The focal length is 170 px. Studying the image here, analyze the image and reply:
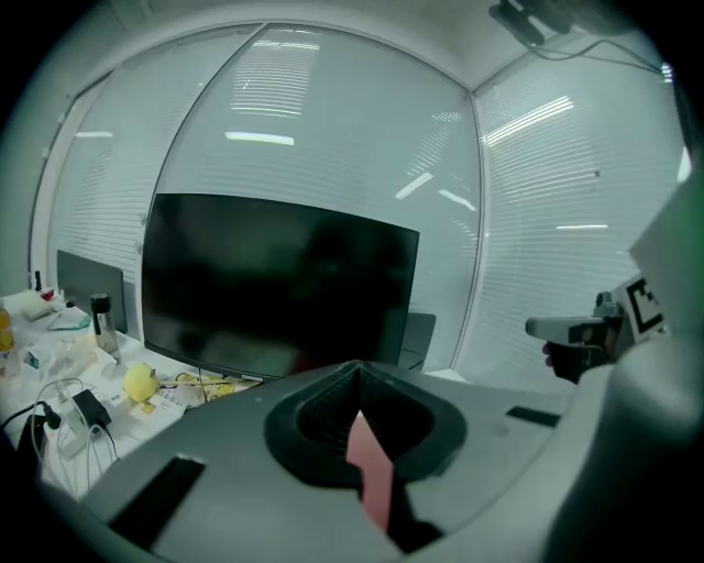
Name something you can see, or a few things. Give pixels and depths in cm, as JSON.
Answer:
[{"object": "monitor", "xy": [274, 291], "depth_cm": 28.8}]

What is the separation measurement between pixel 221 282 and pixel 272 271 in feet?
0.341

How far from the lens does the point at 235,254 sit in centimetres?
26.9

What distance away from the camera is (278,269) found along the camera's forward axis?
0.286 metres

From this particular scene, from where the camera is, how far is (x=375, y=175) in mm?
482

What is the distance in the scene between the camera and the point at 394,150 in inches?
19.11

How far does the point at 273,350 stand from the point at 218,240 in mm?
237

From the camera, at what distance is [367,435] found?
0.305 m

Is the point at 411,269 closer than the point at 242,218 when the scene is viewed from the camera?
No

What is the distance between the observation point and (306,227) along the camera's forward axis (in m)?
0.292

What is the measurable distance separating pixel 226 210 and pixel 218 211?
1.7cm

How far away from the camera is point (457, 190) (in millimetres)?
568

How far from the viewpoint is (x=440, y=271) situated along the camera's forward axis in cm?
58.4

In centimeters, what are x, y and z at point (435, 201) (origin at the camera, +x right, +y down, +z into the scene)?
(30.3, -30.0, 54.7)

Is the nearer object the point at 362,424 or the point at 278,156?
the point at 362,424

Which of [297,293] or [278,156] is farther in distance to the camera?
[278,156]

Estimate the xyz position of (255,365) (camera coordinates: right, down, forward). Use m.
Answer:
(-0.196, 0.168, 0.288)

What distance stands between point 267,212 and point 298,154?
11.57 inches
